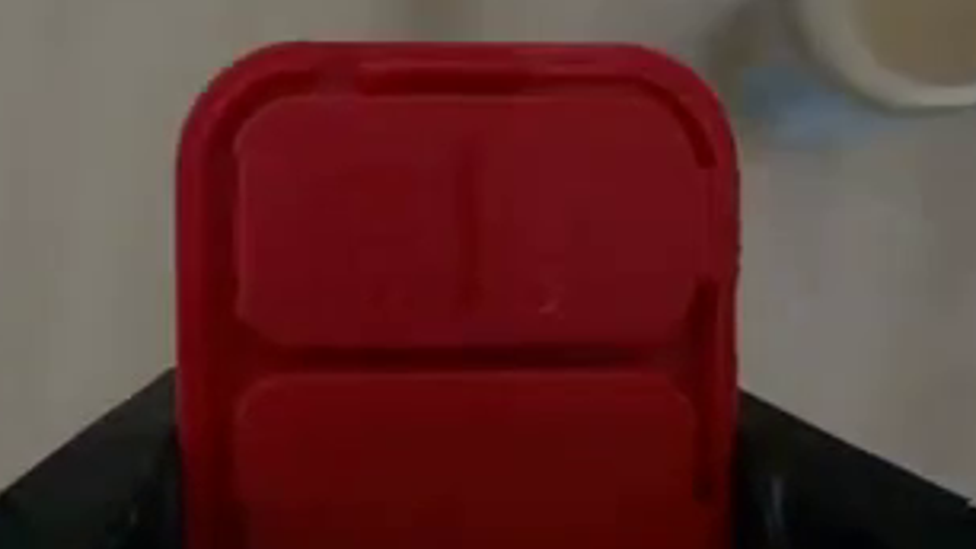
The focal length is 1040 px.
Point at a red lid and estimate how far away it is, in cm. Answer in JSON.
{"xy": [457, 202], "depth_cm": 8.4}
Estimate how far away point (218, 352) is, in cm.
8.7
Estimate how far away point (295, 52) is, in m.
0.087
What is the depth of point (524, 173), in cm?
8.5
